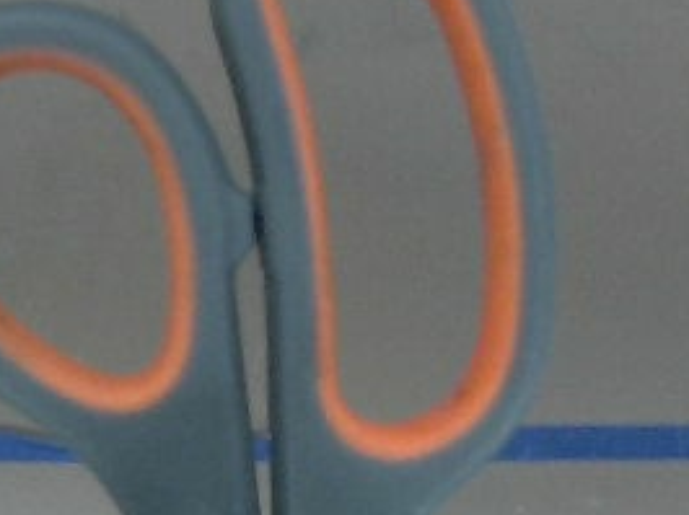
- How far would I have to move to get from the spot at pixel 60,329 to the spot at pixel 420,257 in a straight line, in mm?
- 100 mm
- how about the spot at pixel 560,399, is it farther than 200 mm from the camera
Return a boolean.
- true
- The spot at pixel 581,402 — depth, in mm?
- 344 mm
- Which object has the greater depth, the spot at pixel 338,327 or the spot at pixel 273,112?
- the spot at pixel 338,327
- Looking at this photo, what's the depth of the spot at pixel 60,329, in mm?
- 320 mm
